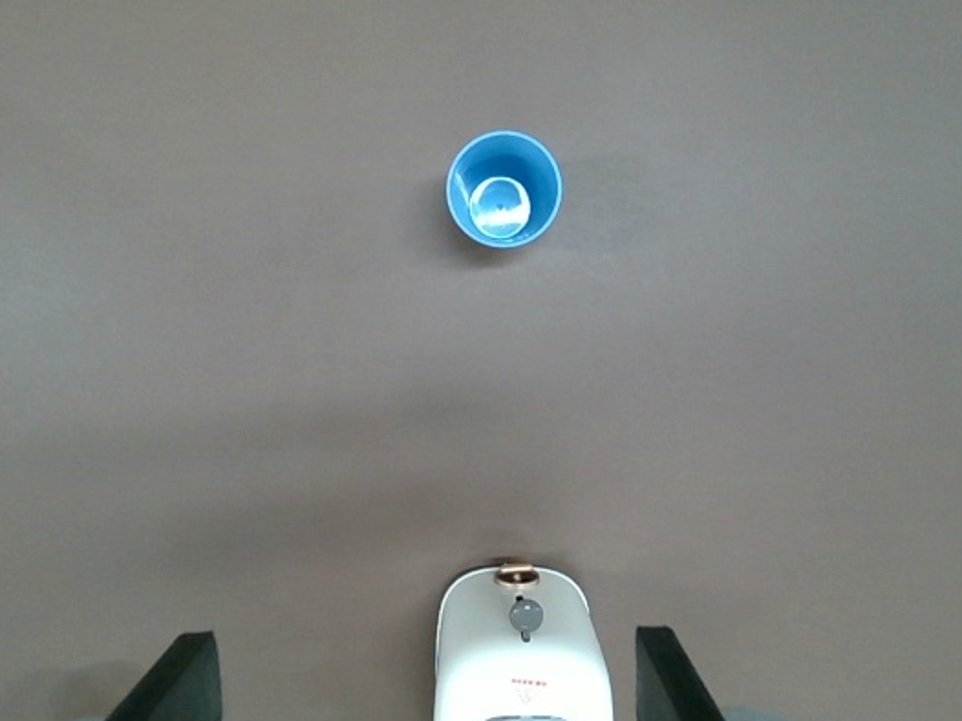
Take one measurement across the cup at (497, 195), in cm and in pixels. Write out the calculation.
True size ≈ 9.5 cm
Opposite edges: (463, 231), (544, 149)
Size in pixels = √((544 − 463)² + (231 − 149)²) = 115 px
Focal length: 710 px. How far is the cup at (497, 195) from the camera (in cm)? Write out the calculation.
Distance from the camera = focal length × true size / size in pixels = 710 × 9.5 / 115 = 58.7 cm
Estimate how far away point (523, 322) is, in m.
0.63
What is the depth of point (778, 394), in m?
0.63
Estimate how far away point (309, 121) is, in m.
0.61
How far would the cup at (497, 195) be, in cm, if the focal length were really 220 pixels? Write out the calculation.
Distance from the camera = focal length × true size / size in pixels = 220 × 9.5 / 115 = 18.2 cm
